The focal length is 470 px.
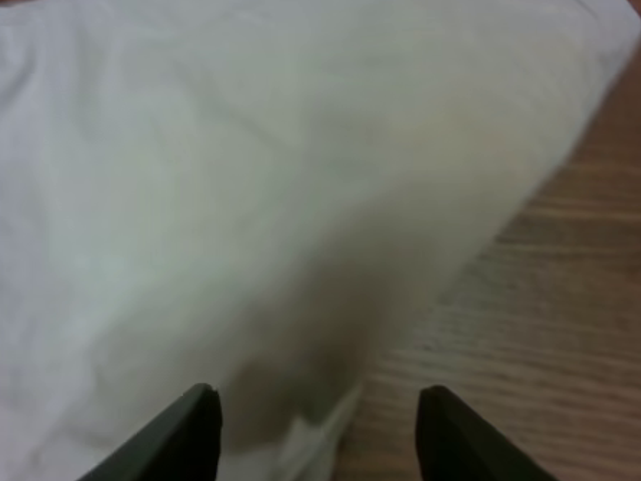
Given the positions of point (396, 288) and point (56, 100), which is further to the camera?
point (56, 100)

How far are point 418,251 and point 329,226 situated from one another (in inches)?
1.51

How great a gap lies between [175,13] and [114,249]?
11.8cm

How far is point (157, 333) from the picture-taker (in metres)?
0.192

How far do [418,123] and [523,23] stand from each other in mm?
69

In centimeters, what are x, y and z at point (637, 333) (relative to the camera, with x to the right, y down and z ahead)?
(12.3, 3.6, 18.0)

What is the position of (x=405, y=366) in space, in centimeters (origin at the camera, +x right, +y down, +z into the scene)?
(3.3, 4.9, 18.3)

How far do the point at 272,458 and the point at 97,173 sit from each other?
0.473 feet

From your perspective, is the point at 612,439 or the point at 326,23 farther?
the point at 326,23

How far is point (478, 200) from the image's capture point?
0.196m

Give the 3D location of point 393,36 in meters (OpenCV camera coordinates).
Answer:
(0.034, -0.094, 0.215)

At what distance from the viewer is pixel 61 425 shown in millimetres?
187

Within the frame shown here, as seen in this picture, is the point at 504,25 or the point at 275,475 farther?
the point at 504,25

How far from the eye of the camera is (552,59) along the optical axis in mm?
207

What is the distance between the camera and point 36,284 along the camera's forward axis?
0.200 m

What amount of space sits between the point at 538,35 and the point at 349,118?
0.309ft

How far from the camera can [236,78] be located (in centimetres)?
21.5

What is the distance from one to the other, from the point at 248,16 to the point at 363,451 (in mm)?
199

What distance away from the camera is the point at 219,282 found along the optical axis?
7.69 inches

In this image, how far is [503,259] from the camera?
0.190 metres

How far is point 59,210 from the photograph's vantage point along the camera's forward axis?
20.7 cm
